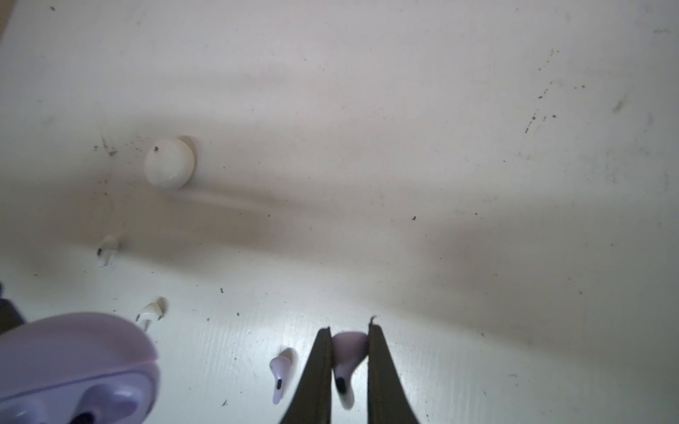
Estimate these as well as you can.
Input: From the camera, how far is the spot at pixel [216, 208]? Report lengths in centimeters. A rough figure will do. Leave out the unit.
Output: 23
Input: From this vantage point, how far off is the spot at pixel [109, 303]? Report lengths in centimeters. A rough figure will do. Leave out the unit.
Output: 24
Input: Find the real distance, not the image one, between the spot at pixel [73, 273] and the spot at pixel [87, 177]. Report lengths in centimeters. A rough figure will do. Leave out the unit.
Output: 10
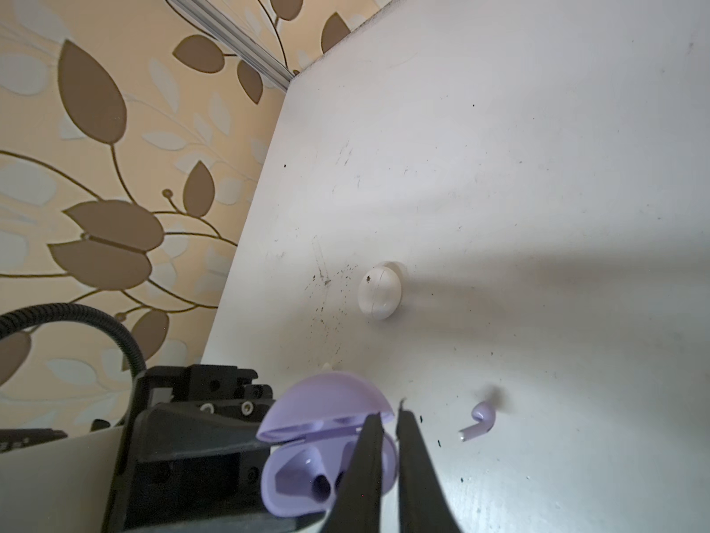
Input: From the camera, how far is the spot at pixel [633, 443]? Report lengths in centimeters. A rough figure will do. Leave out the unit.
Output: 14
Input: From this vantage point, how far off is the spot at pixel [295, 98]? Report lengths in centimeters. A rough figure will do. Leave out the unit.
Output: 66
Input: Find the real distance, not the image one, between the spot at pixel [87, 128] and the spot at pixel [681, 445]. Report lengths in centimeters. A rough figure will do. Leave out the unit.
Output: 81
